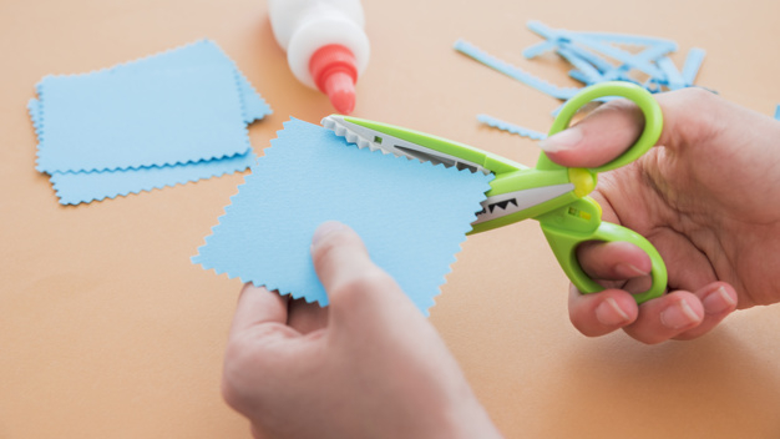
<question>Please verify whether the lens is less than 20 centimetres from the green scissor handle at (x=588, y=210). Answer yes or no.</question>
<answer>No.</answer>
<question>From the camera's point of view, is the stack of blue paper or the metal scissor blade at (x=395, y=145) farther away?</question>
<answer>The stack of blue paper.</answer>
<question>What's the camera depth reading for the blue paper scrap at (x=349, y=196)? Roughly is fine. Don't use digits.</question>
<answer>Forty-three centimetres.</answer>
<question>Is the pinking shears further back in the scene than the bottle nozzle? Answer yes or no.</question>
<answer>No.</answer>
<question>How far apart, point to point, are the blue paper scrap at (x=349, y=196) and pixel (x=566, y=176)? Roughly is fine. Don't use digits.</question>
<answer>Nine centimetres.</answer>
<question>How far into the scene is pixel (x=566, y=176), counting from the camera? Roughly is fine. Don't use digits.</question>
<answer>Forty-one centimetres.</answer>
